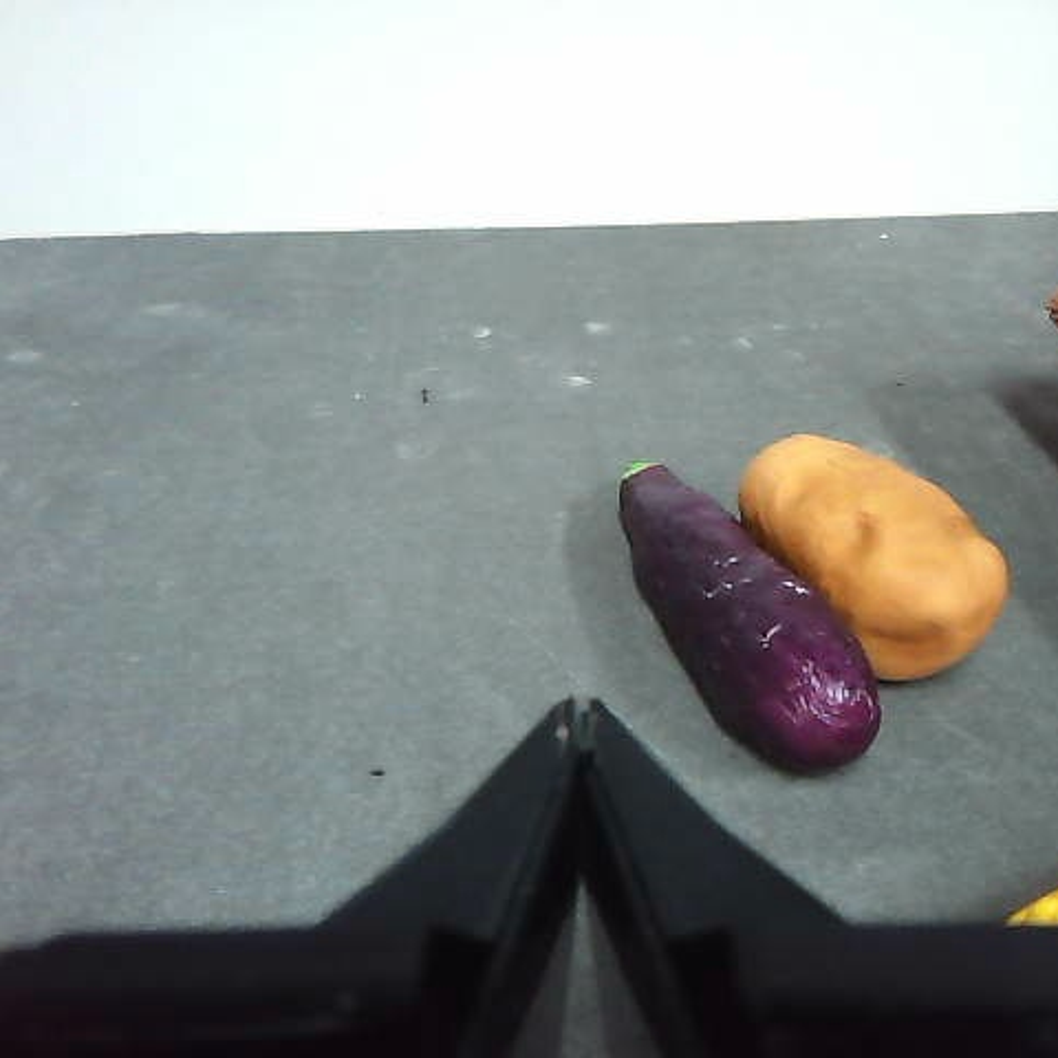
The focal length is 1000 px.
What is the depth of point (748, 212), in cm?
74.1
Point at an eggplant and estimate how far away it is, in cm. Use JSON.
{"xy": [779, 673], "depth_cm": 26.8}
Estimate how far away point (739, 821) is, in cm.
27.2
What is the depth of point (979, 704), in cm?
31.1
